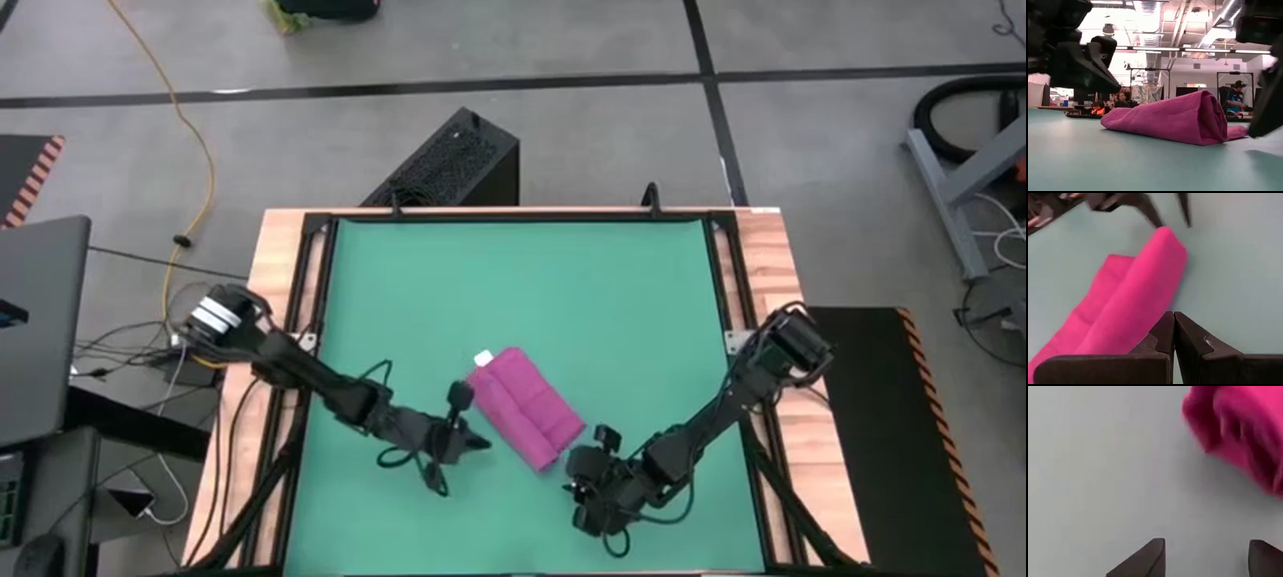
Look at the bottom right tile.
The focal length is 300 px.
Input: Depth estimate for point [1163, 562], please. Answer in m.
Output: ~0.092 metres
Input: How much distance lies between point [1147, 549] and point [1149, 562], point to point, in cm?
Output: ~1.3 centimetres
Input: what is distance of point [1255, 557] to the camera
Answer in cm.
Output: ~9.2 centimetres
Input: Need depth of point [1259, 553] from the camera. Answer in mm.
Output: ~90 millimetres
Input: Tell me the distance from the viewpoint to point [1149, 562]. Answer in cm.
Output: ~8.3 centimetres
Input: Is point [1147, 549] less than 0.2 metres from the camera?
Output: Yes
